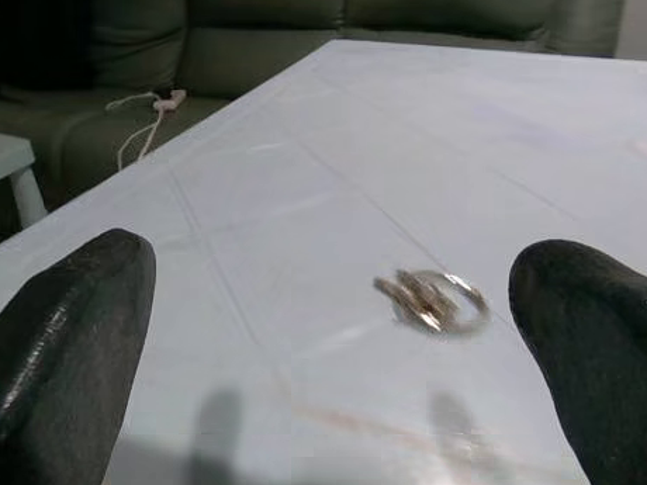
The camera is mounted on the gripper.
Input: Estimate how far from the lens the point at (442, 381) is.
Output: 22.1 centimetres.
Input: What distance is the point at (604, 61) from the camera at?
Output: 86.7 centimetres.
Input: which of the point at (568, 252) and the point at (263, 422) does the camera see from farther away
Output: The point at (263, 422).
Input: Verify: the point at (523, 466) has smaller depth from the camera than the point at (304, 224).
Output: Yep.
Input: From this vantage point, how far off is the point at (303, 352)?
Output: 23.3 centimetres.
Input: I need the actual distance from the point at (568, 252) to the point at (442, 381), not the on-screen one.
Output: 13.6 centimetres.
